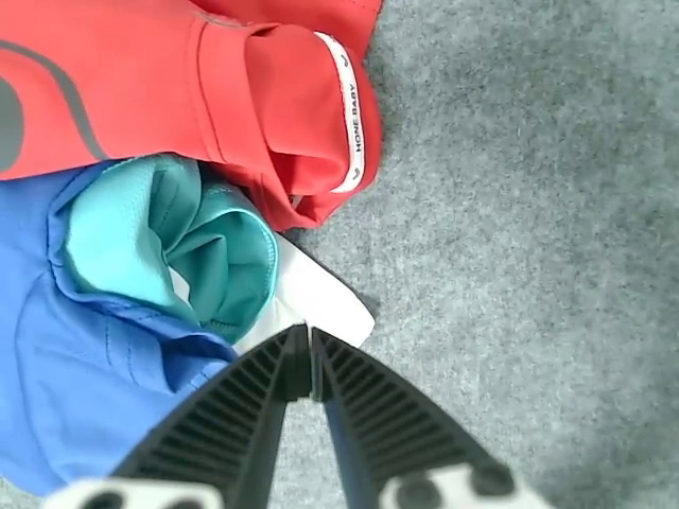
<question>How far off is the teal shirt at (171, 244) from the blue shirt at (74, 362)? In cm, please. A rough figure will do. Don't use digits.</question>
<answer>Five centimetres.</answer>
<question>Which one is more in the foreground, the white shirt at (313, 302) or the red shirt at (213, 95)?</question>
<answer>The red shirt.</answer>
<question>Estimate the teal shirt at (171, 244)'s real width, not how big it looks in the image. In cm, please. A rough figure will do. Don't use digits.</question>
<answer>Nine centimetres.</answer>
